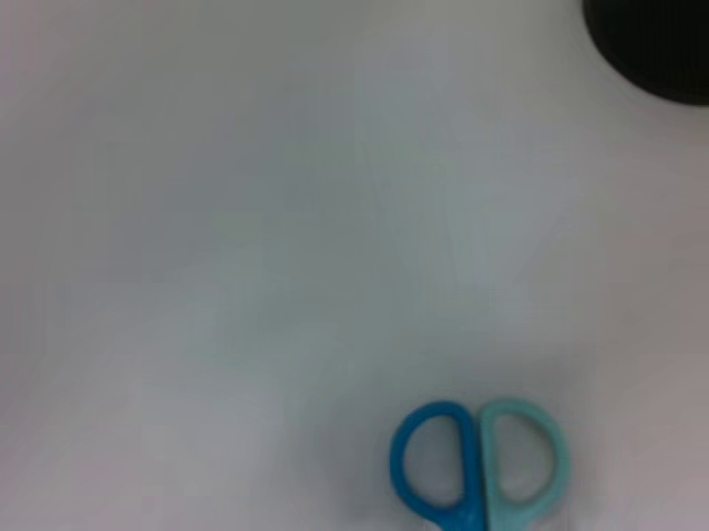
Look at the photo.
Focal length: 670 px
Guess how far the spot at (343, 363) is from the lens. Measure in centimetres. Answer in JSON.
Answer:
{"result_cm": 21.2}
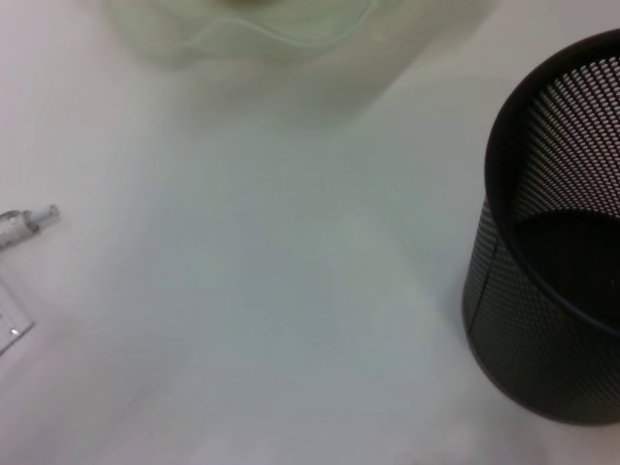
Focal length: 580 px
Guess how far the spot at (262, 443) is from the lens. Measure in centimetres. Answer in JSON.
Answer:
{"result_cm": 21.5}
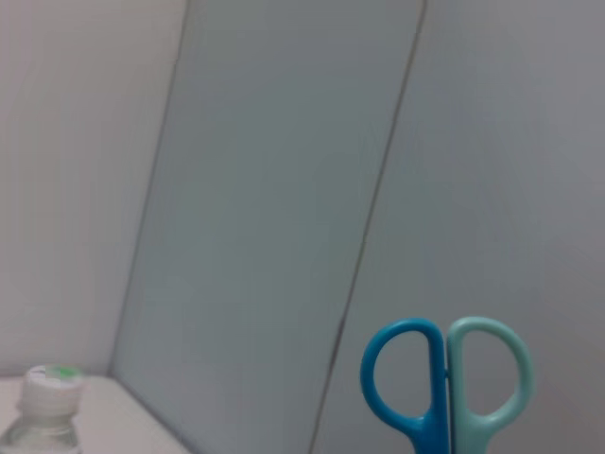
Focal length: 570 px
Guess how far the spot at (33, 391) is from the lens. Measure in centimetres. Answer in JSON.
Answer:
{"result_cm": 31.5}
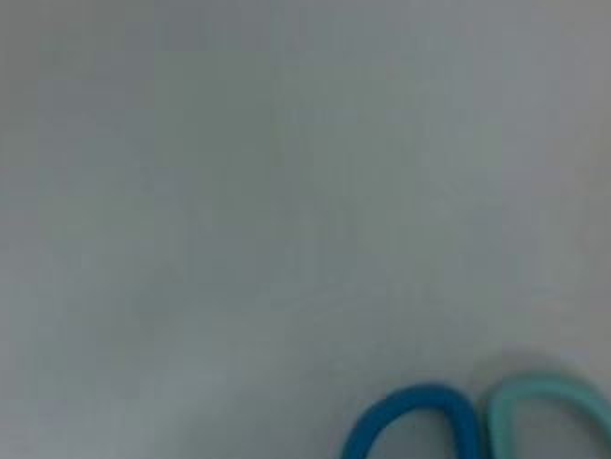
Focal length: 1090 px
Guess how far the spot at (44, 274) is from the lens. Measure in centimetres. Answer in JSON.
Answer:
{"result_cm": 20.4}
